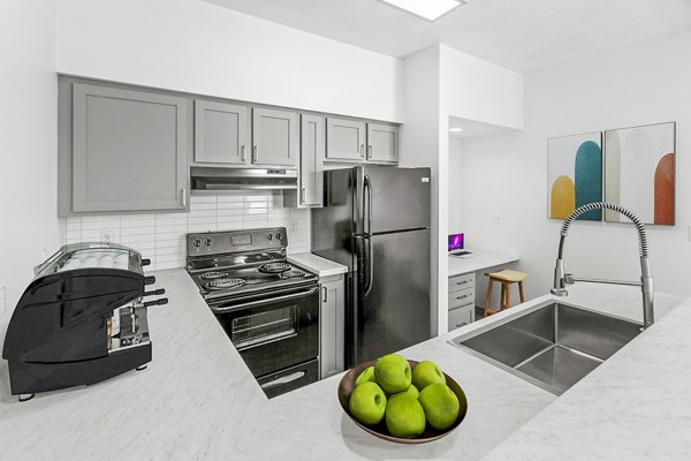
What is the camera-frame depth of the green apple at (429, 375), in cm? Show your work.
Opposite edges: (412, 382), (443, 373)
Real span across the line of sight ≈ 7.1 cm
Apparent span = √((443 − 412)² + (382 − 373)²) = 32 px
Focal length ≈ 350 px
Depth = focal length × real span / apparent span = 350 × 7.1 / 32 = 77.7 cm
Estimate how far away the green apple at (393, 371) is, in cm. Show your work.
Opposite edges: (393, 353), (393, 394)
Real span across the line of sight ≈ 8.5 cm
Apparent span = 394 − 353 = 41 px
Depth = focal length × real span / apparent span = 350 × 8.5 / 41 = 72.6 cm
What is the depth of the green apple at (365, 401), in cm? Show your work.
Opposite edges: (368, 381), (368, 425)
Real span across the line of sight ≈ 8.7 cm
Apparent span = 425 − 381 = 44 px
Depth = focal length × real span / apparent span = 350 × 8.7 / 44 = 69.2 cm
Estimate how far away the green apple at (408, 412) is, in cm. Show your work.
Opposite edges: (405, 391), (405, 438)
Real span across the line of sight ≈ 8.9 cm
Apparent span = 438 − 391 = 47 px
Depth = focal length × real span / apparent span = 350 × 8.9 / 47 = 66.3 cm
